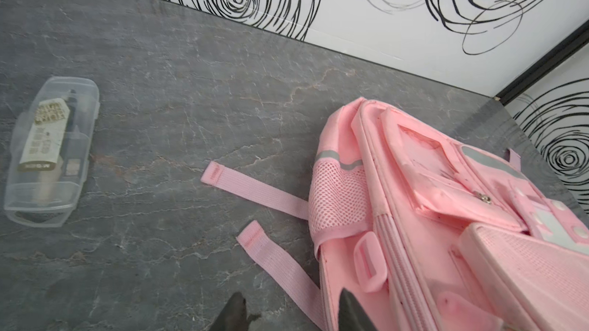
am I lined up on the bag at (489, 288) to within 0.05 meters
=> Nope.
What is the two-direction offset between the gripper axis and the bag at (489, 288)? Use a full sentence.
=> The sideways and vertical offset from the gripper's axis to the bag at (489, 288) is 10.7 centimeters to the right and 2.8 centimeters down.
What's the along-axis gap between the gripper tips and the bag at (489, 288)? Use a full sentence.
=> Along the gripper's pointing direction, the bag at (489, 288) lies ahead of the fingertips by 2.6 centimeters.
